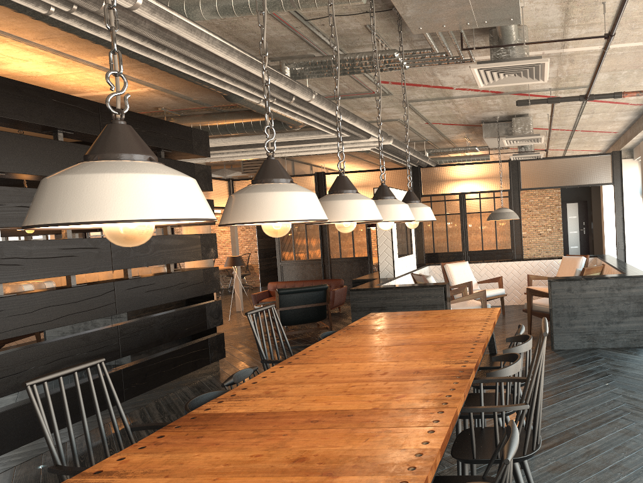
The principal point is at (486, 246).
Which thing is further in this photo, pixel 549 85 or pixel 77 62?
pixel 549 85

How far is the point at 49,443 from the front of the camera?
1.94 m

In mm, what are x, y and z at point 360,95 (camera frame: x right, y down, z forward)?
(-1488, -1767, 6126)

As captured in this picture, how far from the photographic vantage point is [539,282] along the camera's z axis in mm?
9516

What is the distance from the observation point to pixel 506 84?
4.57 m

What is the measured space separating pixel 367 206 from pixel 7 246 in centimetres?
307

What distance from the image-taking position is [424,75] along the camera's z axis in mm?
5492

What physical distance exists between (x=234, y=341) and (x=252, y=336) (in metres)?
0.30

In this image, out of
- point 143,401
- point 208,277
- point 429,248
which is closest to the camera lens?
point 143,401

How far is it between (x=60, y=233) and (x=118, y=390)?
254 cm

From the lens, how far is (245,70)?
12.9 feet

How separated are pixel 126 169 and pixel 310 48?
382cm

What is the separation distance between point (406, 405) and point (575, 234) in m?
15.6

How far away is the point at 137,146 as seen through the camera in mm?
1146

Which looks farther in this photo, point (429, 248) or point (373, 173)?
point (429, 248)

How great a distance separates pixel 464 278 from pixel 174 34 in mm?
6075

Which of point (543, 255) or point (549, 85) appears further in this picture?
point (543, 255)

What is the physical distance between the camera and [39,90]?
13.0ft

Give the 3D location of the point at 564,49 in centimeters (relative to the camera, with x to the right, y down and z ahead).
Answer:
(72, -185, 490)

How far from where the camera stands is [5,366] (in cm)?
360

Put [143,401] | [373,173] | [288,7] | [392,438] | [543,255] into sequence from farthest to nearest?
[543,255]
[373,173]
[143,401]
[288,7]
[392,438]

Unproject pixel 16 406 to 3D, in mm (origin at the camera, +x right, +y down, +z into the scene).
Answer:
(-3302, 1120, 3665)

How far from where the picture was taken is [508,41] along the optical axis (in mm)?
3980
